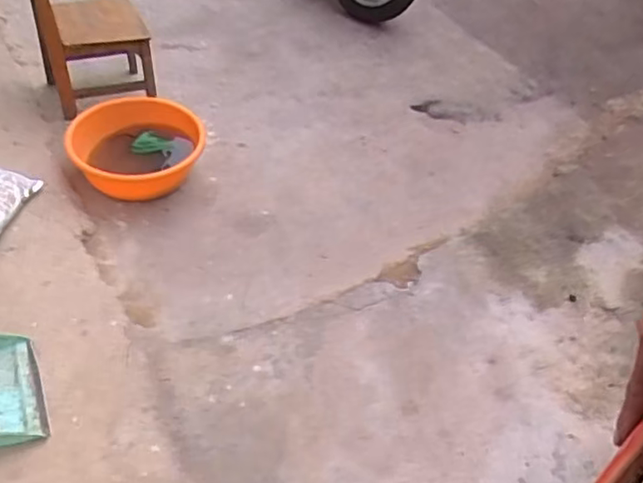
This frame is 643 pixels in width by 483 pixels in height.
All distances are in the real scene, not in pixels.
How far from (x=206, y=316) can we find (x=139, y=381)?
0.946ft

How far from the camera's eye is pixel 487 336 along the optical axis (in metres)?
1.573

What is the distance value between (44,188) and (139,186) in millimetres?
284

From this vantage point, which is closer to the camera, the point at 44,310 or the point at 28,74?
the point at 44,310

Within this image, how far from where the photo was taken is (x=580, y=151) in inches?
93.72

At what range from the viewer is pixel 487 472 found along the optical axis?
4.213 ft

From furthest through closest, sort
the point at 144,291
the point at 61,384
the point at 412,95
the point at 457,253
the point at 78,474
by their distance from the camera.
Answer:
1. the point at 412,95
2. the point at 457,253
3. the point at 144,291
4. the point at 61,384
5. the point at 78,474

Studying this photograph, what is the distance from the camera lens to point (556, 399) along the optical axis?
1435mm

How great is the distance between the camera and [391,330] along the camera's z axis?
5.171ft

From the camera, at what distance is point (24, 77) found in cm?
246.2

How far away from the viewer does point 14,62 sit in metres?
2.530

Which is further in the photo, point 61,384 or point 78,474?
point 61,384

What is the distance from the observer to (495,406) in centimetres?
140.6

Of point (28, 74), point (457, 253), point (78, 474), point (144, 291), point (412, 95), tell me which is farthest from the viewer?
point (412, 95)

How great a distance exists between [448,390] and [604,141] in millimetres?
1534

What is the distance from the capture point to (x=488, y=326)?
159.8 centimetres

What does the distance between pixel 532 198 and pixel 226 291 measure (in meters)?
1.120

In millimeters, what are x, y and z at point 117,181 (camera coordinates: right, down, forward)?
(-624, -184, 1807)

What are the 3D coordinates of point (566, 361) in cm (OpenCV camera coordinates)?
(61.0, 29.8, 152.7)

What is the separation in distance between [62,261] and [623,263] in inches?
62.65

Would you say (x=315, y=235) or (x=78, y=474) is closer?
(x=78, y=474)

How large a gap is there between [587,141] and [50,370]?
2.148 m

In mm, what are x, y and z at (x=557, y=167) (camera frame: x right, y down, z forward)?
(869, -272, 2240)
